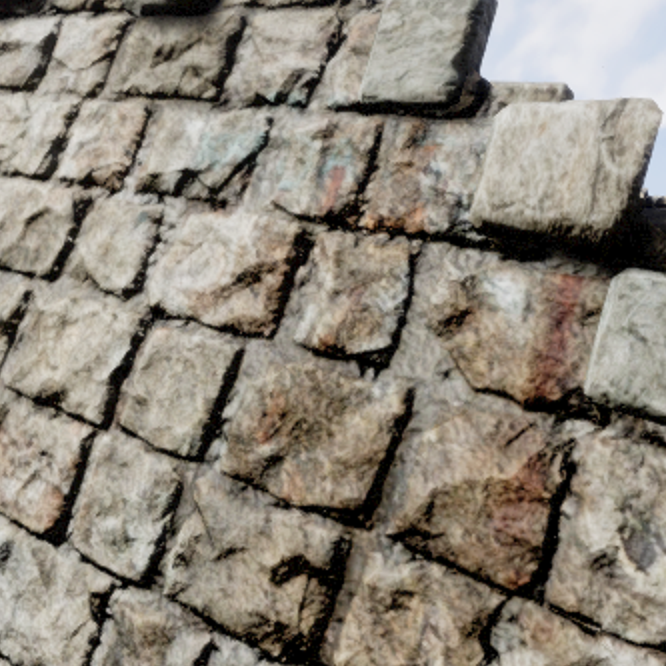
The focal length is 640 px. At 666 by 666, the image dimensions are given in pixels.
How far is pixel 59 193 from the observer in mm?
2539

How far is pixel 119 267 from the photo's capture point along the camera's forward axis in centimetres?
235

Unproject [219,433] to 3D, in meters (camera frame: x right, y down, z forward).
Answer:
(-0.37, 0.31, 2.04)

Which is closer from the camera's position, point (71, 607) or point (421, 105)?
point (421, 105)

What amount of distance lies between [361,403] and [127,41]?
1864 mm

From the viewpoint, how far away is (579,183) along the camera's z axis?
5.68 ft

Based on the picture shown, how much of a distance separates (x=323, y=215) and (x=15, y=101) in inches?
67.5

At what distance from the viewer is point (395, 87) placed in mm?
2034

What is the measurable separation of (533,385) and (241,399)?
87cm

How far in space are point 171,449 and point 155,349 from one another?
1.15 feet

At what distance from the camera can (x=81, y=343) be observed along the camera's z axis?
2318mm

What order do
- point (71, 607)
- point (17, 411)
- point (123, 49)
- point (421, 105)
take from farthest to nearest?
point (123, 49) → point (17, 411) → point (71, 607) → point (421, 105)

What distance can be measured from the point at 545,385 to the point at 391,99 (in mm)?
1019

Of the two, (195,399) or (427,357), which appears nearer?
(427,357)

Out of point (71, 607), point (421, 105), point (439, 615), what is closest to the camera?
point (439, 615)

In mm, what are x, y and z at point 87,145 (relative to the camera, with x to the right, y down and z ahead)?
(-1029, -788, 2542)

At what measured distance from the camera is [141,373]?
2195 millimetres

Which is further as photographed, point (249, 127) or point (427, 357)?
point (249, 127)

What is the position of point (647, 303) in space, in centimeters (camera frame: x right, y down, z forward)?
(78, -8, 167)

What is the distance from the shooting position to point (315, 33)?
2.26 m

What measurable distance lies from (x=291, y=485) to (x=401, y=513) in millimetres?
335

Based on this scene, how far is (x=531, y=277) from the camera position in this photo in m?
1.83

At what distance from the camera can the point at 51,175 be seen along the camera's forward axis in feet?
8.46
